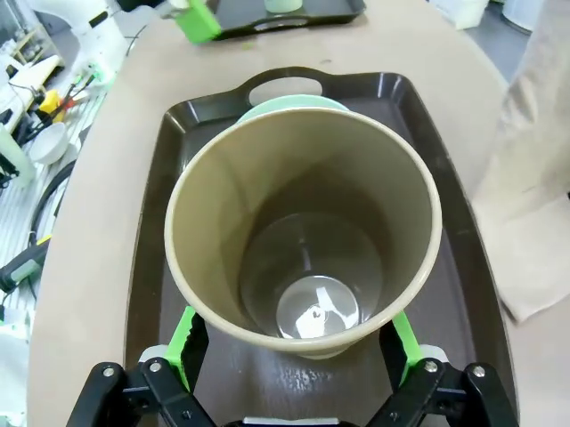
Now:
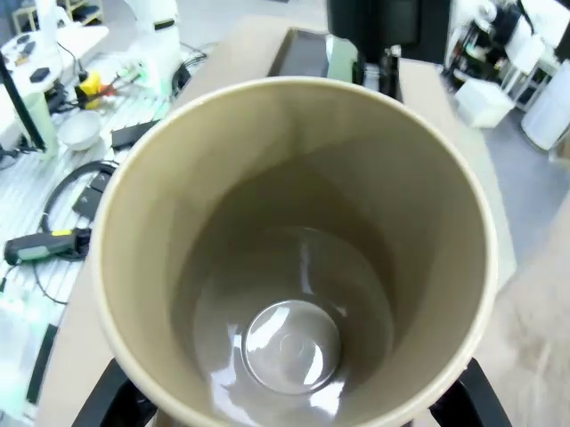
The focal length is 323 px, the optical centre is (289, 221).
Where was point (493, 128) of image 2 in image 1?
[477, 26]
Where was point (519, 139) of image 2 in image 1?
[506, 28]
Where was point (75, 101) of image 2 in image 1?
[40, 125]
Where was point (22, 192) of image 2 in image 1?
[11, 224]
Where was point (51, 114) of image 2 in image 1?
[21, 145]
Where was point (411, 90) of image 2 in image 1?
out of view
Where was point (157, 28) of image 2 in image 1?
[93, 24]
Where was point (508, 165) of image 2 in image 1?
[506, 57]
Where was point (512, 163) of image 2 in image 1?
[508, 53]
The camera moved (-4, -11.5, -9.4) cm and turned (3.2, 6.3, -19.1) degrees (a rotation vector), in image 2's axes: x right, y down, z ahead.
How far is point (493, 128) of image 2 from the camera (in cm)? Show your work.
Same point in image 1: (477, 26)
Lens distortion: too large to triangulate
Estimated depth ~ 232.4 cm
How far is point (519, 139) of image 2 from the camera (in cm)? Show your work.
Same point in image 1: (506, 28)
Lens distortion: too large to triangulate
Estimated depth ~ 233.1 cm
